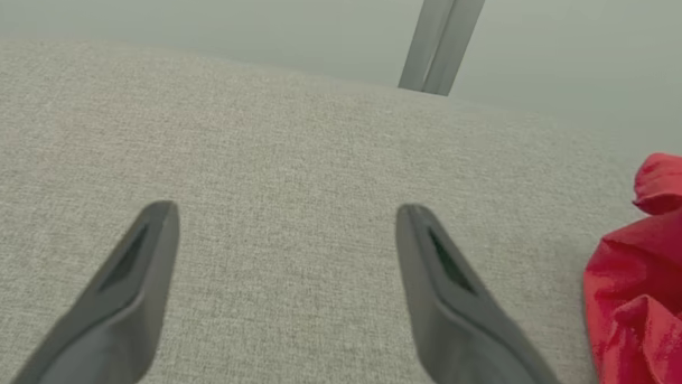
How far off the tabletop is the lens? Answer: 7.4 in
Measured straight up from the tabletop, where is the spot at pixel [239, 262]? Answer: 0.0 in
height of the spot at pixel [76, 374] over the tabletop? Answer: 4.8 in
